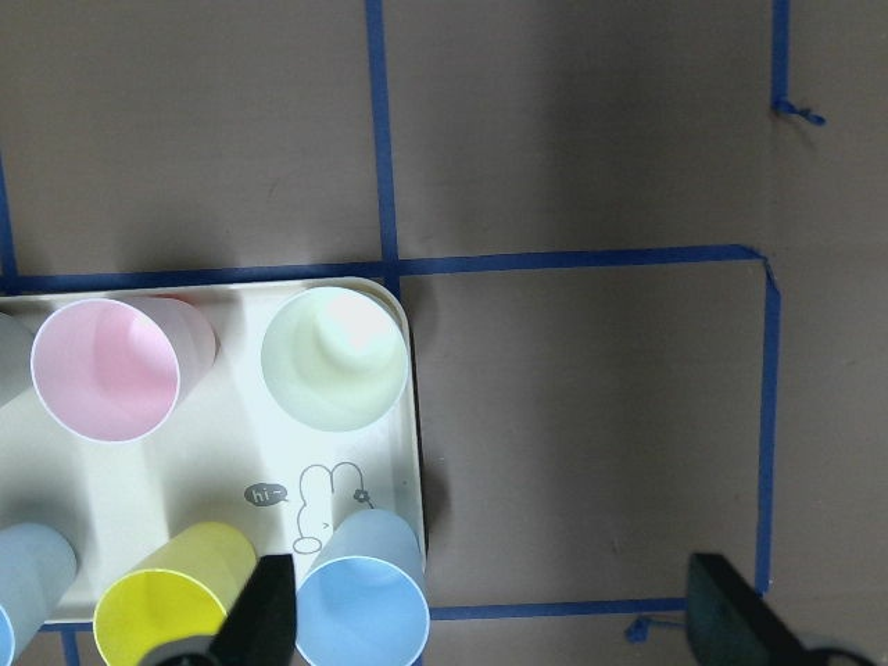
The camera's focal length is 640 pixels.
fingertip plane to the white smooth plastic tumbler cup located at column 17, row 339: 22.5 cm.
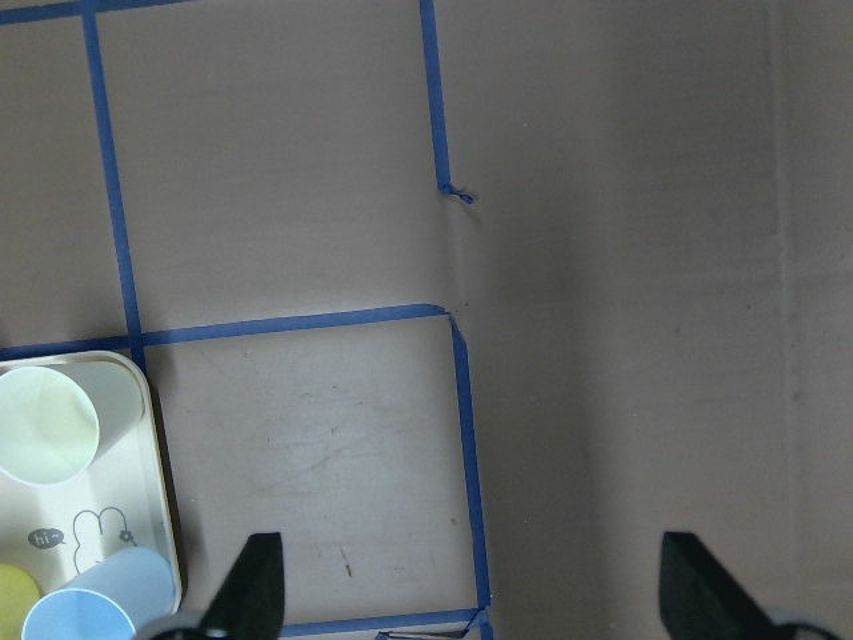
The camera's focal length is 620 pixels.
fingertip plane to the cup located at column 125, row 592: 24.3 cm.
